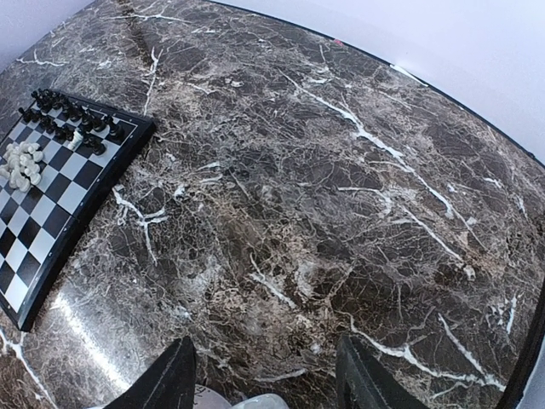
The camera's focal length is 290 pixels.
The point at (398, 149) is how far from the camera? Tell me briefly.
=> Roughly 298 mm from the viewpoint.
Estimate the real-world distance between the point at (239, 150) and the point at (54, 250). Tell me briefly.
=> 228 mm
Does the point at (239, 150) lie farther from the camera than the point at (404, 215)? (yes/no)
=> Yes
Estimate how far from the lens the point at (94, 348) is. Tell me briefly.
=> Roughly 221 mm from the viewpoint.
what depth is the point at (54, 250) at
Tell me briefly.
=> Depth: 249 mm.
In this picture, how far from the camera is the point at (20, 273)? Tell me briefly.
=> Close to 238 mm.
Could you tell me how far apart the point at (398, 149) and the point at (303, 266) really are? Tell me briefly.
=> Around 170 mm, point to point.
